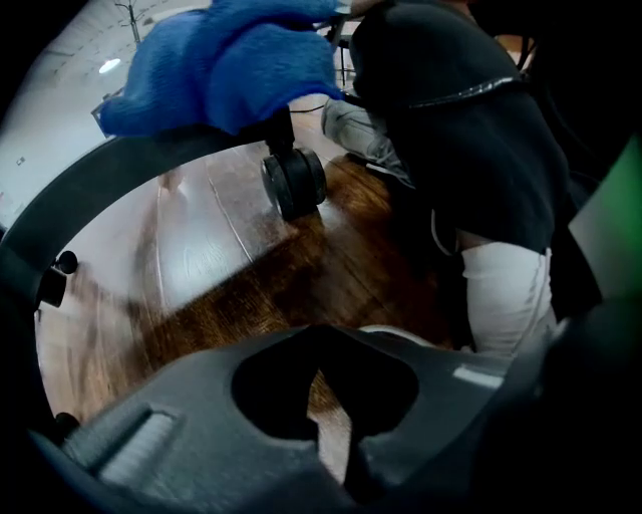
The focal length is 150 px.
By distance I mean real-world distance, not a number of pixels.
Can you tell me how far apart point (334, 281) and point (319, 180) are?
3.64 inches

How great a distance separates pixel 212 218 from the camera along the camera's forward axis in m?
0.163

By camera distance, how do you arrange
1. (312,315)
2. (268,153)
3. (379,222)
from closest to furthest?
(312,315)
(379,222)
(268,153)

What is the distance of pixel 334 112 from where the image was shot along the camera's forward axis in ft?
0.530

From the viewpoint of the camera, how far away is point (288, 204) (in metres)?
0.134

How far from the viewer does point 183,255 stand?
0.138m

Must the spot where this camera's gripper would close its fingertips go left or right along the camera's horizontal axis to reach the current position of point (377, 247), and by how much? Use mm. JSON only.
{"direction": "right", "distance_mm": 48}

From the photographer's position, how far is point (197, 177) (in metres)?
0.213

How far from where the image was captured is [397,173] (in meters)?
0.169

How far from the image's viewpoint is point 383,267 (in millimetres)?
131

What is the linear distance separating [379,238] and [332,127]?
0.173 metres

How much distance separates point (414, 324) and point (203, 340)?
0.178m

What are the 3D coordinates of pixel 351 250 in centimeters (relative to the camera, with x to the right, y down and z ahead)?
(3.0, -0.2, 13.9)

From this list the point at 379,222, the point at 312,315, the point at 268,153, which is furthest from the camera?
the point at 268,153

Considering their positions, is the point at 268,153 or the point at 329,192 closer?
the point at 329,192

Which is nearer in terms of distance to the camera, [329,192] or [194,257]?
[194,257]

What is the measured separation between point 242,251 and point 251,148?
9.75 inches

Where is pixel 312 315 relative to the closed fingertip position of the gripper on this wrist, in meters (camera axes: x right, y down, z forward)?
(-0.014, -0.005, 0.001)

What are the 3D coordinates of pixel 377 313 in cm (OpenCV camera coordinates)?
(4.6, 4.8, 11.1)

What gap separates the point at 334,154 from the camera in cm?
23.2

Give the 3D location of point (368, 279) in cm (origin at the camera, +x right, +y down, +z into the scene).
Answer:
(4.2, 2.3, 12.5)

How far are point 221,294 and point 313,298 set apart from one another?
0.083m

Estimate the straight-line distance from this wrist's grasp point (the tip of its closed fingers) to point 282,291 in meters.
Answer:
0.045

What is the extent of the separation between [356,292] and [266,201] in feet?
0.476

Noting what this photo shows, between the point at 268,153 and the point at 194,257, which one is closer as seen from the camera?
the point at 194,257

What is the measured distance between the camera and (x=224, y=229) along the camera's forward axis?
154 millimetres
